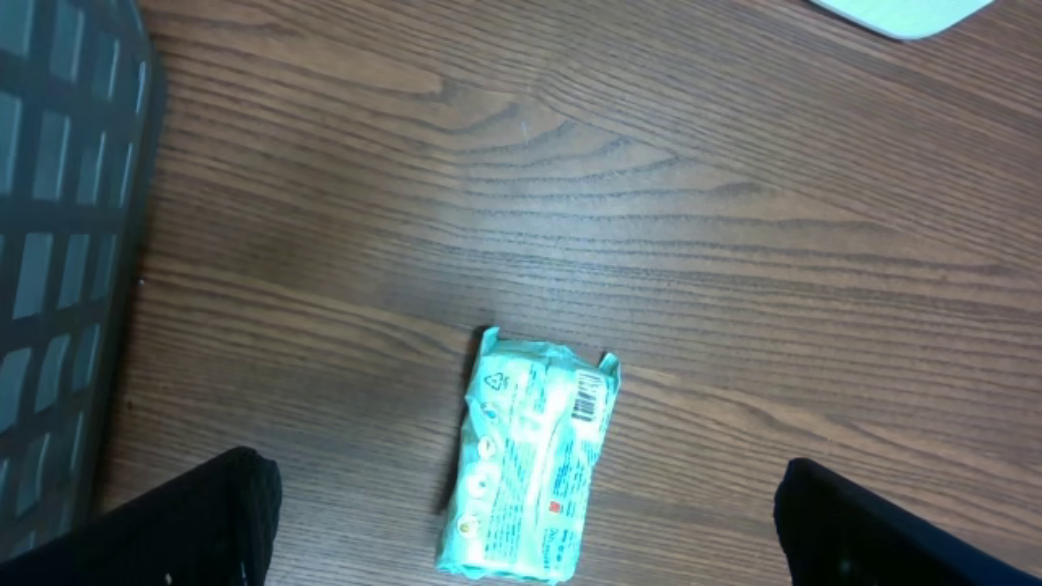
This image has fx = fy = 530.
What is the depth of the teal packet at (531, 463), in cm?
27.1
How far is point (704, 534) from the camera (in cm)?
31.5
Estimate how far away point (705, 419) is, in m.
0.309
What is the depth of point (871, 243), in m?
0.318
